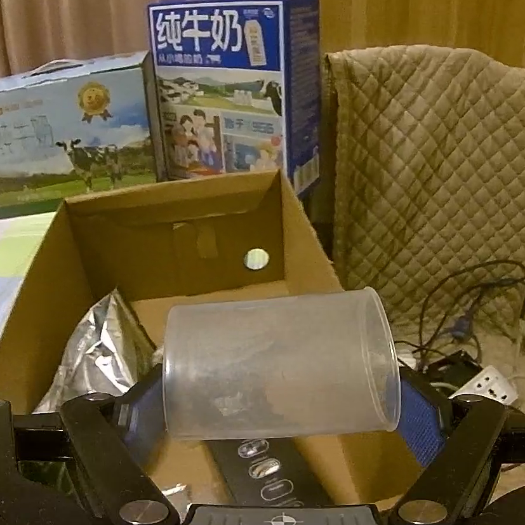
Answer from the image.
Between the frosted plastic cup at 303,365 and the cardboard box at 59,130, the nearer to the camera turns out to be the frosted plastic cup.
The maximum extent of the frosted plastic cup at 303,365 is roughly 6.3 cm.
